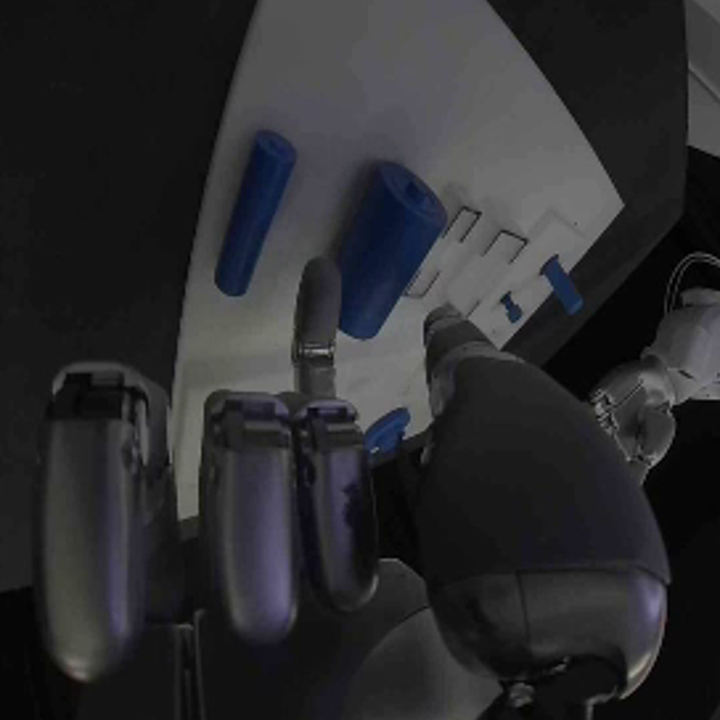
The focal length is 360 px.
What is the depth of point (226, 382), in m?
0.19
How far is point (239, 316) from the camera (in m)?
0.16
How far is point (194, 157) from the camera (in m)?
0.10
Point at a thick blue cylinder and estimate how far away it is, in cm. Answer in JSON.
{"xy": [398, 218], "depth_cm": 13.0}
